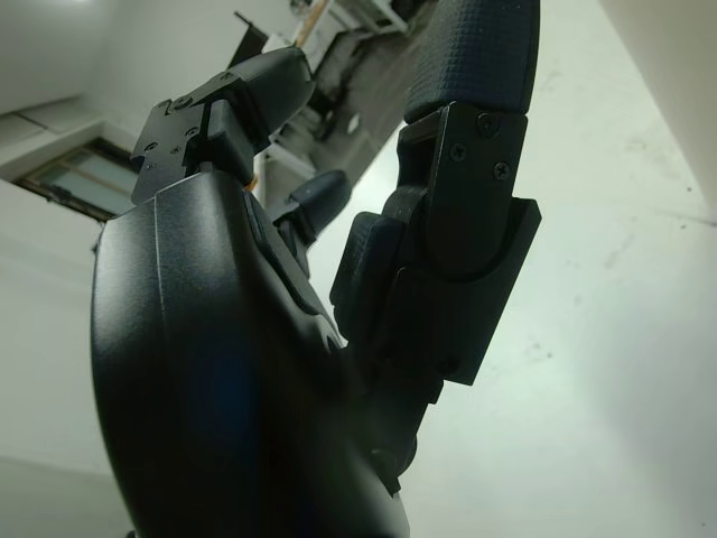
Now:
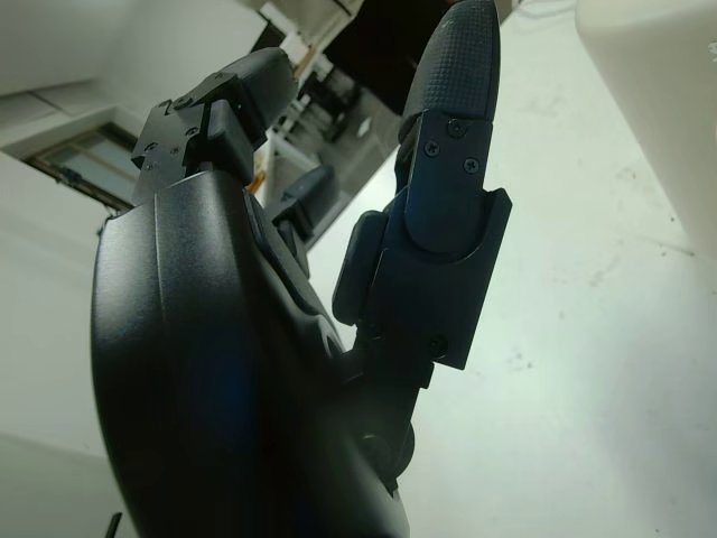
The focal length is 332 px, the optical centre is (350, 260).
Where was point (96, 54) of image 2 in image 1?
[79, 69]
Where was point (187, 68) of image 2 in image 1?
[171, 78]
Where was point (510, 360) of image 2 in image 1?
[526, 351]
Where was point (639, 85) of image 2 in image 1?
[659, 37]
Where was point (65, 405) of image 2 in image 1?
[73, 425]
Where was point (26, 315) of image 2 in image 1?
[27, 337]
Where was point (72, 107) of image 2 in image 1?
[58, 124]
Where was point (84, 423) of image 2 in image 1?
[93, 441]
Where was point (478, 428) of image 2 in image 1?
[498, 426]
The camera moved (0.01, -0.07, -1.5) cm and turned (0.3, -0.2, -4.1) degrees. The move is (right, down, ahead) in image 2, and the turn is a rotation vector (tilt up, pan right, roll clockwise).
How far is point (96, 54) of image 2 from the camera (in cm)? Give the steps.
Match in image 1: (79, 69)
Lens distortion: small
Corrected for the turn = (79, 69) rotated by (-0.3, 0.2, 4.1) degrees = (96, 53)
Parallax in y = 53 − 54 = -1 px, too small to triangulate
Depth by eye ≈ 351.3 cm
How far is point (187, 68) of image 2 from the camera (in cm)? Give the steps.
Match in image 1: (171, 78)
Lens distortion: small
Corrected for the turn = (171, 78) rotated by (-0.3, 0.2, 4.1) degrees = (186, 68)
Parallax in x = 186 − 187 = -1 px, too small to triangulate
Depth by eye ≈ 366.0 cm
